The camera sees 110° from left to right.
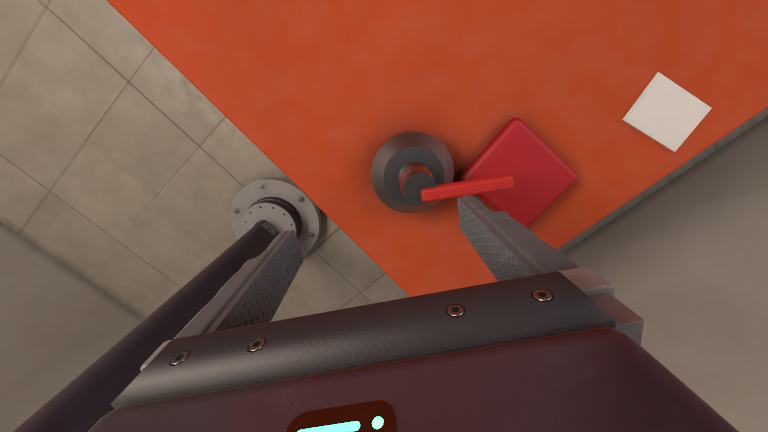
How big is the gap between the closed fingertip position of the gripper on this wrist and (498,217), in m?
0.080

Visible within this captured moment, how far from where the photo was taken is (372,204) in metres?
0.376

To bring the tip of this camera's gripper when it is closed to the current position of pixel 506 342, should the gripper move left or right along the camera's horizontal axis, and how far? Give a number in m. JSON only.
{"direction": "right", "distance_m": 0.029}

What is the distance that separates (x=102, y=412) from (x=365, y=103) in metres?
0.575

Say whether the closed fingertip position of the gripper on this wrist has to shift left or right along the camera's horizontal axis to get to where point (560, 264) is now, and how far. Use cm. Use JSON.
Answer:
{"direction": "right", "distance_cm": 6.3}

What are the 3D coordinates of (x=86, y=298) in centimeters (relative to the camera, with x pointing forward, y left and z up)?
(119.8, 131.3, -36.4)

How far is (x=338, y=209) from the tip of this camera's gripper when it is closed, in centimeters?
20.3

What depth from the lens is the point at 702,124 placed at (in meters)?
0.343

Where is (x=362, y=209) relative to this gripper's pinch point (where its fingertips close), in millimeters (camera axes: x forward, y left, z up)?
(193, 26, 18)

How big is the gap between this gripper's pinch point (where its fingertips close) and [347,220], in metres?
0.204

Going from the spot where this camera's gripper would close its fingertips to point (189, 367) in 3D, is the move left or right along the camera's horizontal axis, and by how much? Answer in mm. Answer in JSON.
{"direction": "left", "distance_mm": 43}

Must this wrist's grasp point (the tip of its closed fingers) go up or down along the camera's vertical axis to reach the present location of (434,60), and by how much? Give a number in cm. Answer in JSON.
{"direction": "up", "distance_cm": 19.1}

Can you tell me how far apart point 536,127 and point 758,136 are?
135.3 centimetres

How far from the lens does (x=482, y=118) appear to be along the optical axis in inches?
13.34

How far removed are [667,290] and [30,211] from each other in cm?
238.0

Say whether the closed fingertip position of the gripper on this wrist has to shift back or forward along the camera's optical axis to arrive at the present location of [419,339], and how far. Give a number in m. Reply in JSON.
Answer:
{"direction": "back", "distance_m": 0.126}

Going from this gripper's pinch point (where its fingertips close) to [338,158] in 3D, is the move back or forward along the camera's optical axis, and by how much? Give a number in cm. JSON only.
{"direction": "forward", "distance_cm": 16.9}

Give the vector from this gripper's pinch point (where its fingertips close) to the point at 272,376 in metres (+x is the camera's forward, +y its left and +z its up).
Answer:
(-0.127, 0.020, -0.025)

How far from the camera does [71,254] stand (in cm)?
120.0

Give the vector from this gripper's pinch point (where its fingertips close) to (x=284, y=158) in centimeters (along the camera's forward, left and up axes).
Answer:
(16.8, 12.6, 8.4)
